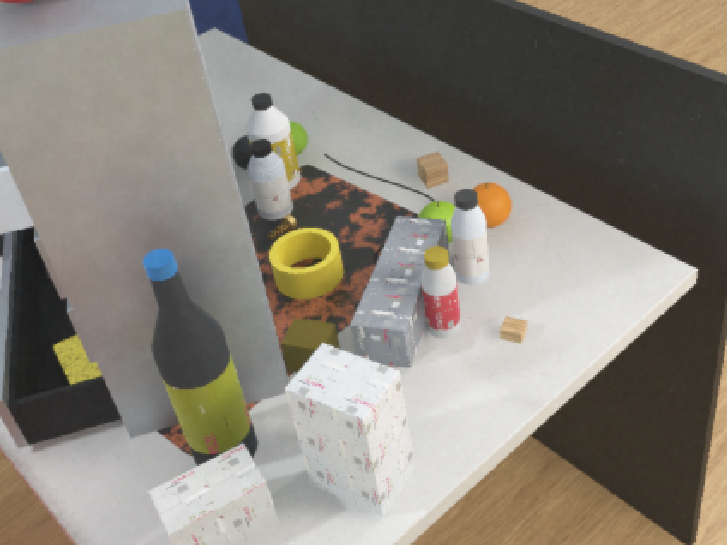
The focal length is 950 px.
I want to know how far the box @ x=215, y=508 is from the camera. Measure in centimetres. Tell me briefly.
I'd say 100.6 centimeters.
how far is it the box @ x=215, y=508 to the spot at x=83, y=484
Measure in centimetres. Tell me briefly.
Looks like 22.4 centimeters.
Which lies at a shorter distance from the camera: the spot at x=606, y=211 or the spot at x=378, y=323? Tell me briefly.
The spot at x=378, y=323 is the nearer one.
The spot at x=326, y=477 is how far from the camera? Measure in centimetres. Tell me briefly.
The camera is 106.6 centimeters from the spot at x=326, y=477.
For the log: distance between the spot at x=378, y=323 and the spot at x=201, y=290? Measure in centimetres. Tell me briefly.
Close to 22.9 centimeters.
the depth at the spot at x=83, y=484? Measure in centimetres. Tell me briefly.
It's 114.7 centimeters away.
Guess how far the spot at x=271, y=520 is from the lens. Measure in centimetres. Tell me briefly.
Around 105.9 centimeters.
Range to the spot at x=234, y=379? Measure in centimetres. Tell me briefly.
Approximately 106.6 centimeters.
